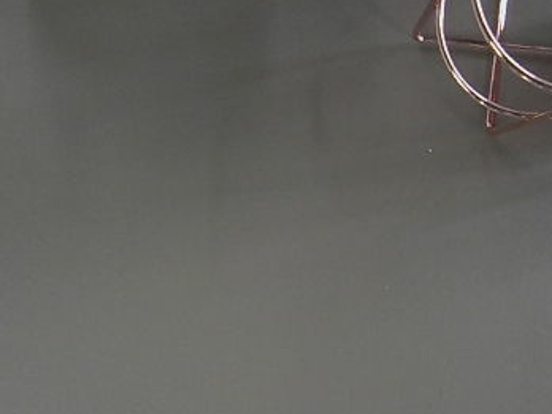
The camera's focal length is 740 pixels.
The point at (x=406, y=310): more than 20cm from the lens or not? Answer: Yes.
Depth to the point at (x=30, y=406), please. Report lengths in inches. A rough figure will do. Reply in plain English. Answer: In camera coordinates, the point at (x=30, y=406) has a depth of 15in.
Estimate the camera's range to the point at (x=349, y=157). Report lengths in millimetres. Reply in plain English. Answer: The distance from the camera to the point at (x=349, y=157) is 382mm.
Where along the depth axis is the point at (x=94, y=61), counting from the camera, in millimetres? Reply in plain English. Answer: The point at (x=94, y=61) has a depth from the camera of 383mm.
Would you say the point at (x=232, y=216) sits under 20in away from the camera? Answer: Yes.
